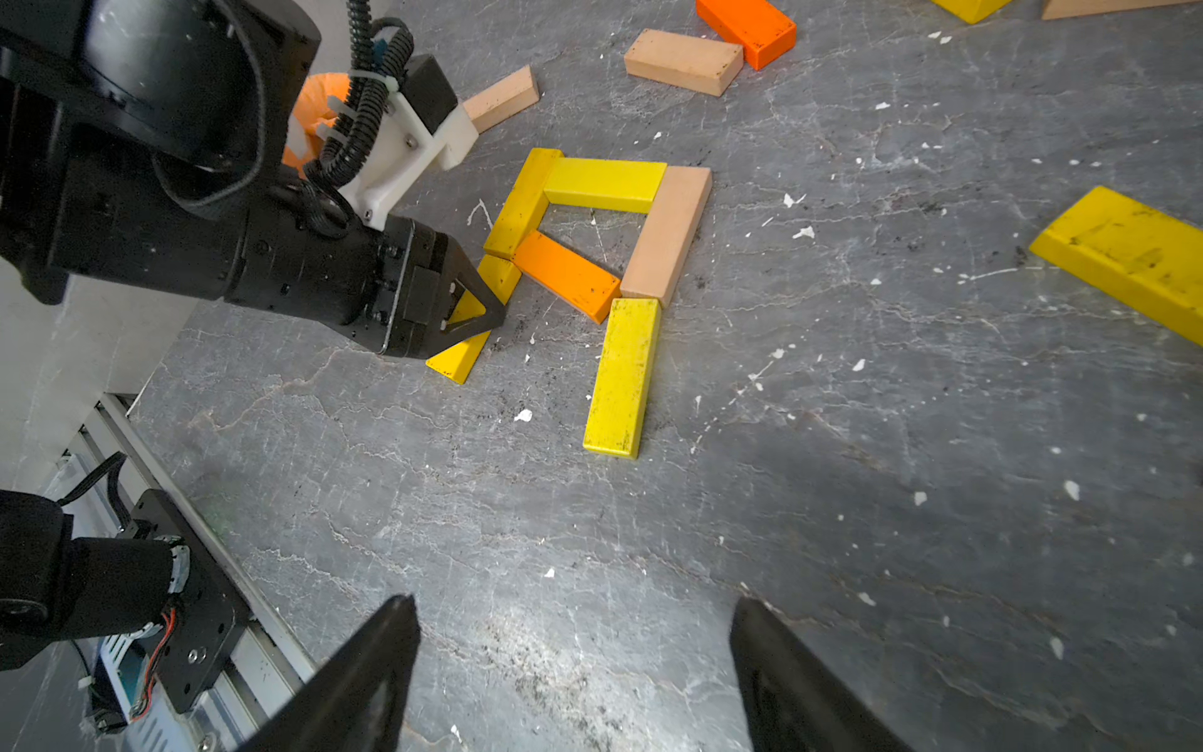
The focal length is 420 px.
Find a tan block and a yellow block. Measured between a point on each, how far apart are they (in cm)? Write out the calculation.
Tan block: pixel (674, 217), depth ≈ 26.9 cm
Yellow block: pixel (628, 351), depth ≈ 24.9 cm
Offset in the image plane ≈ 8.7 cm
Depth offset = 26.9 - 24.9 = 2.0 cm
Total distance = √(offset in the image plane² + depth offset²) = √(8.7² + 2.0²) = 8.9 cm
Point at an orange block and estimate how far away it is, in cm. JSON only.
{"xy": [570, 275], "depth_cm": 28.6}
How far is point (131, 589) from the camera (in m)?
0.298
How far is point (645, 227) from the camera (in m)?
0.274
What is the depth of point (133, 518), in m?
0.370
